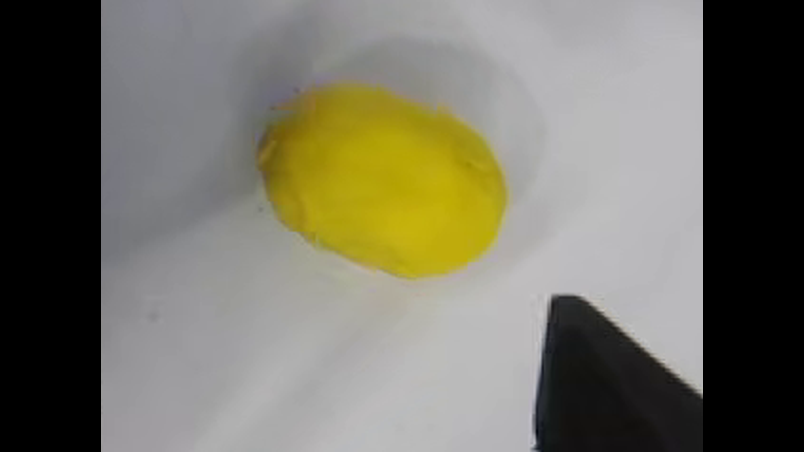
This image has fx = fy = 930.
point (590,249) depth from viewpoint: 12.3 inches
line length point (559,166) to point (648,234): 1.4 inches
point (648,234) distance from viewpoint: 12.3 inches
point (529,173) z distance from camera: 12.3 inches
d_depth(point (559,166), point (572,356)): 8.0 inches
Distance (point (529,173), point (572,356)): 8.1 inches
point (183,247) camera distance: 12.0 inches
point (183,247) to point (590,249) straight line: 5.2 inches
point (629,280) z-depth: 12.3 inches
